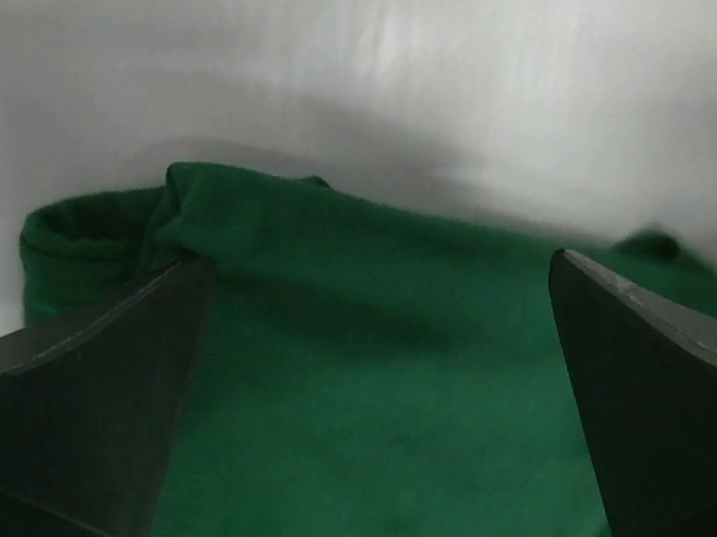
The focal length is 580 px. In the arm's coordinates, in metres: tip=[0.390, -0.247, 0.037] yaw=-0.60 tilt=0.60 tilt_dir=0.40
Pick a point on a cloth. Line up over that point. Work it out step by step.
Cloth: at (383, 392)
Spot straight below the gripper: (357, 240)
Offset right in the picture ≈ 0.008 m
Offset up in the picture ≈ -0.055 m
Picture right, in the arm's axes = (cos(yaw), sin(yaw)) = (cos(-0.60), sin(-0.60)) = (0.825, -0.565)
Picture up, in the arm's axes = (-sin(yaw), cos(yaw)) = (0.565, 0.825)
Move = offset right · picture right + offset up · picture up = 0.008 · (0.825, -0.565) + (-0.055) · (0.565, 0.825) = (-0.024, -0.050) m
Goal = tip + move = (0.390, -0.247) + (-0.024, -0.050) = (0.366, -0.297) m
Distance to move = √((-0.024)² + (-0.050)²) = 0.055 m
Already lined up (within 0.02 m)? 0.055 ≥ 0.02, so no
